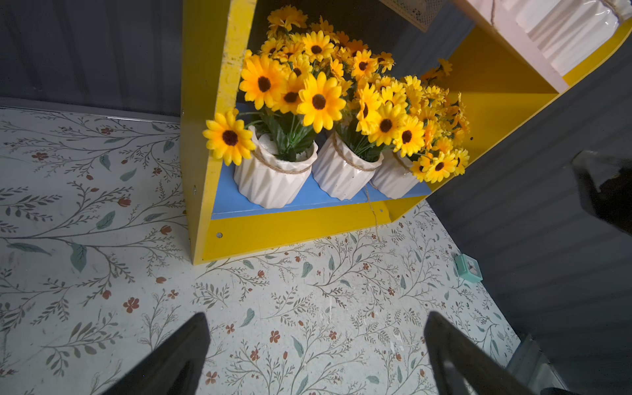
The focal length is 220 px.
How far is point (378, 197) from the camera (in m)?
0.419
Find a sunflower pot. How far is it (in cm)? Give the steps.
Location: (343, 173)
Edges: (331, 196), (353, 152)
Size in the image = sqrt((353 - 331)^2 + (196 - 152)^2) = 49 px
Actual size: about 7.6 cm
Distance from the camera = focal length * actual size / size in the image = 220 * 7.6 / 49 = 34.1 cm
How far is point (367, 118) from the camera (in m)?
0.188
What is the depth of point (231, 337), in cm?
31.5
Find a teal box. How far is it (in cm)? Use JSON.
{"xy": [468, 269], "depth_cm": 63.4}
